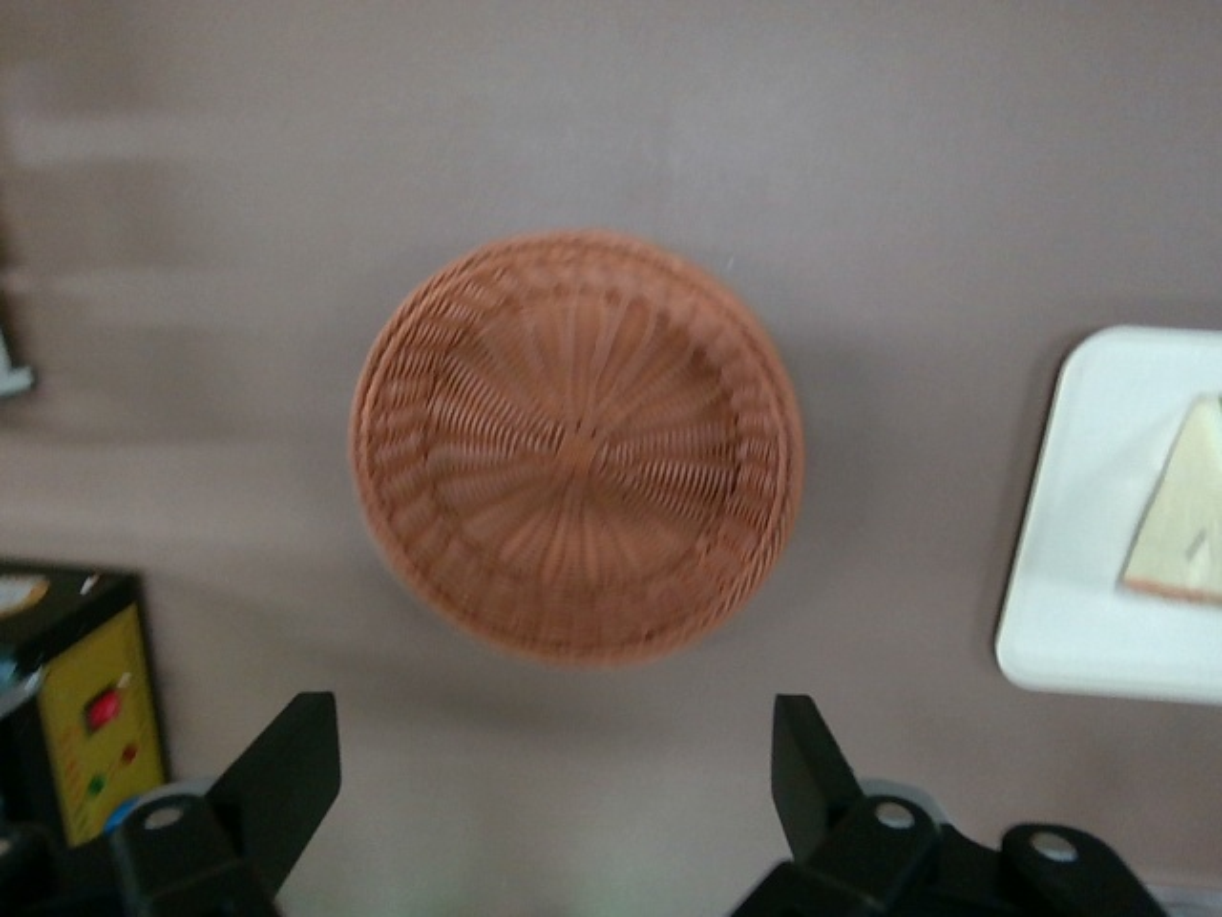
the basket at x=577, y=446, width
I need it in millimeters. 290mm
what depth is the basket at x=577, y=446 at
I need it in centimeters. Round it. 52cm
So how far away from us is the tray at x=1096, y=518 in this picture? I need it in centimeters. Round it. 52cm
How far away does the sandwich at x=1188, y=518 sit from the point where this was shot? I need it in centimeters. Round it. 51cm
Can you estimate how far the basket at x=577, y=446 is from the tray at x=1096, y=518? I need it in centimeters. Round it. 37cm
